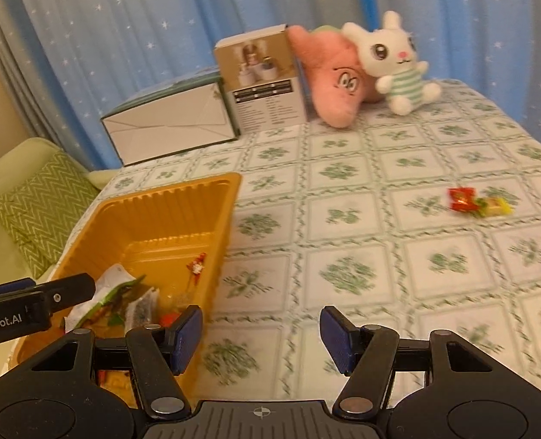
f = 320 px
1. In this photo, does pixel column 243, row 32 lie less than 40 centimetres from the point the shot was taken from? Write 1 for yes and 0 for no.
0
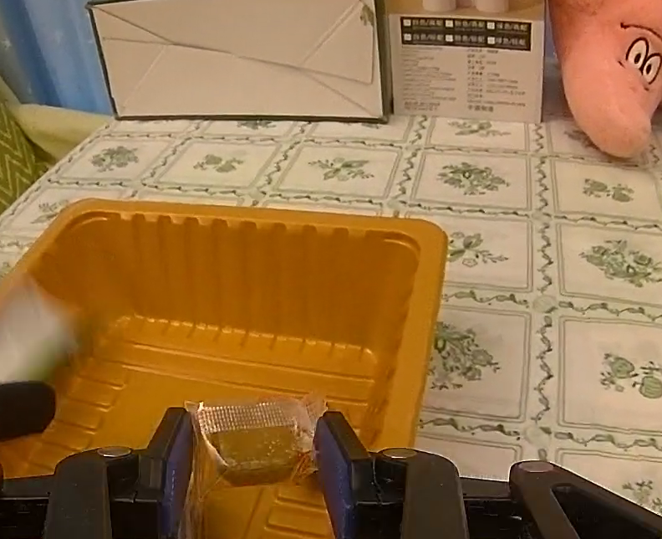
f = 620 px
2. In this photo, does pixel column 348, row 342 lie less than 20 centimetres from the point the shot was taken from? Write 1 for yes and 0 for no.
0
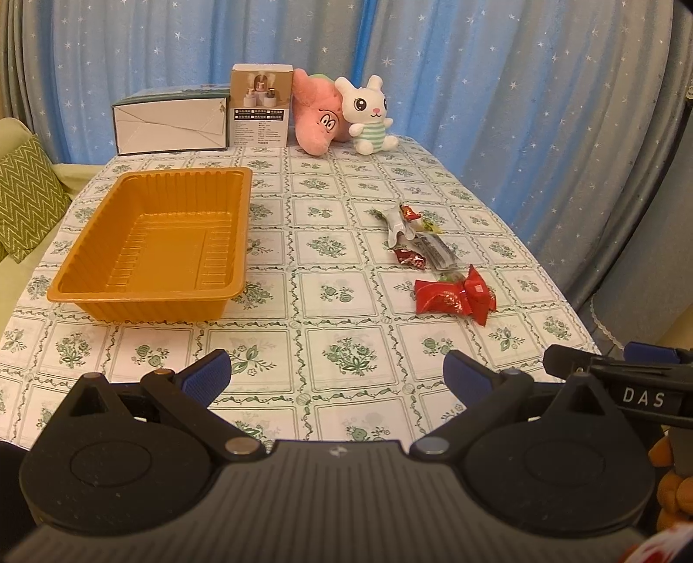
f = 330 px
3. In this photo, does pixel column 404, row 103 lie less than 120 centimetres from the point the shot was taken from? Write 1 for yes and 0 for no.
1
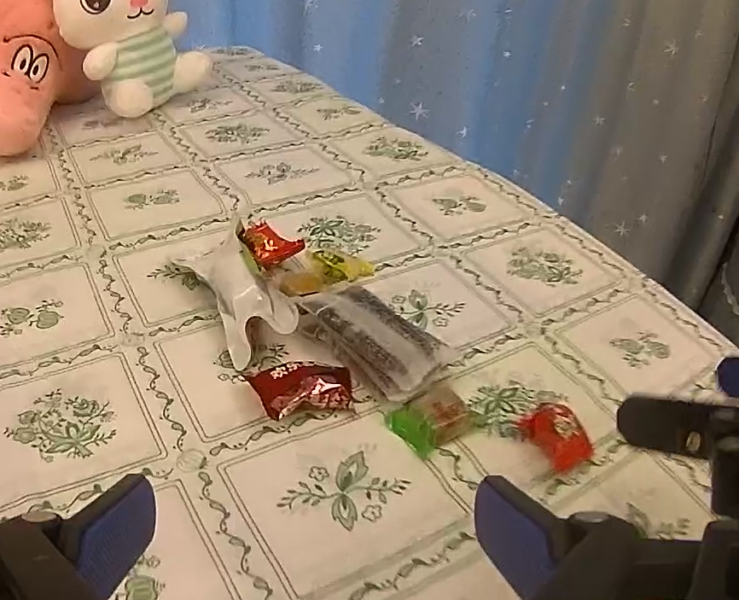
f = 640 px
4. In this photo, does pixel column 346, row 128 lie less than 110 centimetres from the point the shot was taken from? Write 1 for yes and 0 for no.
1
